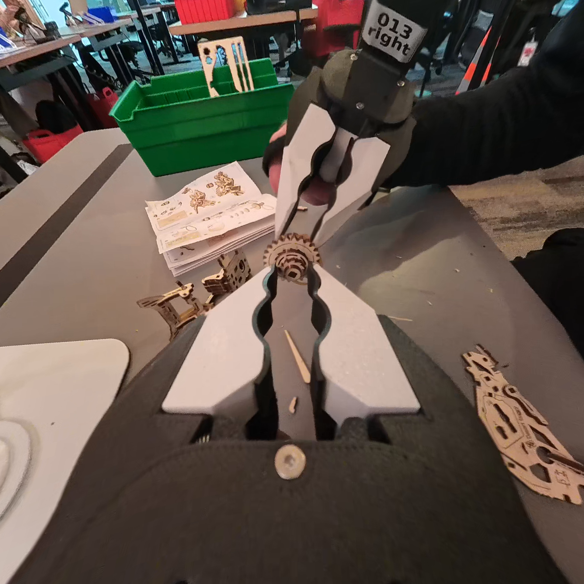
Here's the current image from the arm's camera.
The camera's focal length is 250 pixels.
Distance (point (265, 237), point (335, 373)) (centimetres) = 27.0
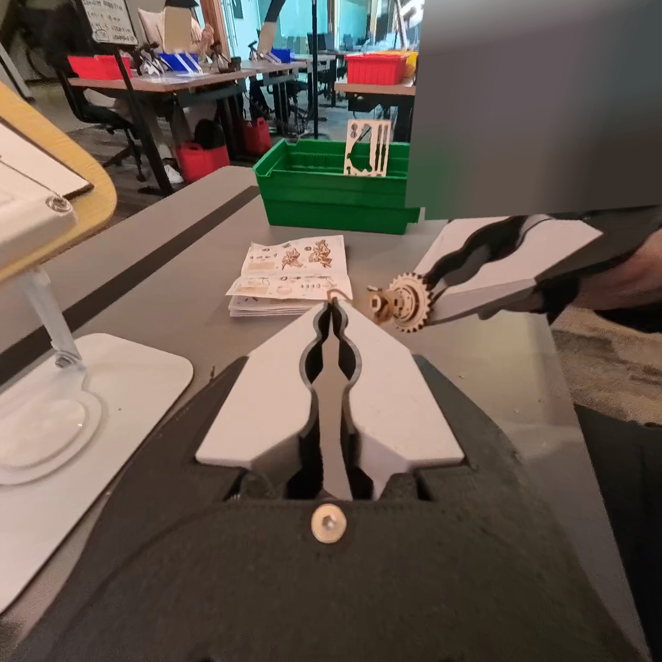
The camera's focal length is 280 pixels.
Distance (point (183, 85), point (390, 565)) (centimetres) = 253.5
